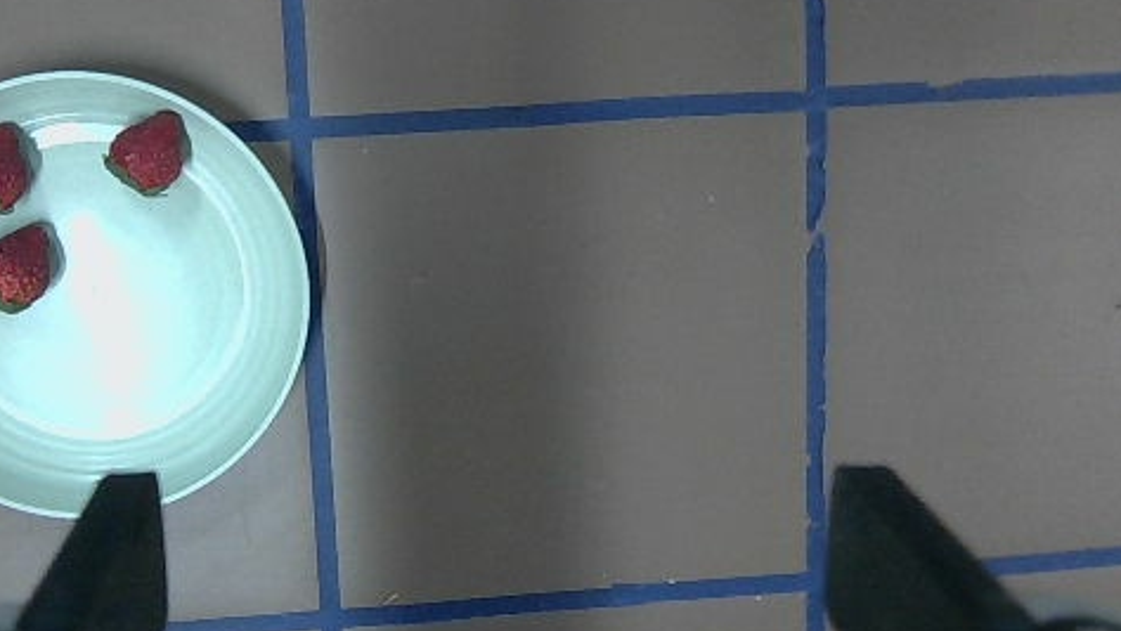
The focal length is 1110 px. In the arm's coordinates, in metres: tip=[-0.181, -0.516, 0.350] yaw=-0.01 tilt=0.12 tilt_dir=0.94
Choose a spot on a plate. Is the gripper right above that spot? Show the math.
Plate: at (154, 360)
Going straight down, the gripper lands at: (403, 229)
Gap right in the image ≈ -0.112 m
Gap up in the image ≈ -0.056 m
Image right, in the arm's axes = (cos(yaw), sin(yaw)) = (cos(-0.01), sin(-0.01)) = (1.000, -0.010)
Image up, in the arm's axes = (-sin(yaw), cos(yaw)) = (0.010, 1.000)
Move = gap right * image right + gap up * image up = -0.112 * (1.000, -0.010) + (-0.056) * (0.010, 1.000) = (-0.113, -0.055) m
New position = tip + move = (-0.181, -0.516) + (-0.113, -0.055) = (-0.294, -0.571) m
Length of the move = sqrt((-0.113)^2 + (-0.055)^2) = 0.126 m
Lined up (within 0.02 m)? 0.126 >= 0.02, so no
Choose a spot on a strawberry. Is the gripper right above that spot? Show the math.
Strawberry: at (150, 152)
Going straight down, the gripper lands at: (403, 229)
Gap right in the image ≈ -0.106 m
Gap up in the image ≈ 0.038 m
Image right, in the arm's axes = (cos(yaw), sin(yaw)) = (cos(-0.01), sin(-0.01)) = (1.000, -0.010)
Image up, in the arm's axes = (-sin(yaw), cos(yaw)) = (0.010, 1.000)
Move = gap right * image right + gap up * image up = -0.106 * (1.000, -0.010) + 0.038 * (0.010, 1.000) = (-0.106, 0.039) m
New position = tip + move = (-0.181, -0.516) + (-0.106, 0.039) = (-0.287, -0.477) m
Length of the move = sqrt((-0.106)^2 + 0.039^2) = 0.113 m
Lined up (within 0.02 m)? 0.113 >= 0.02, so no
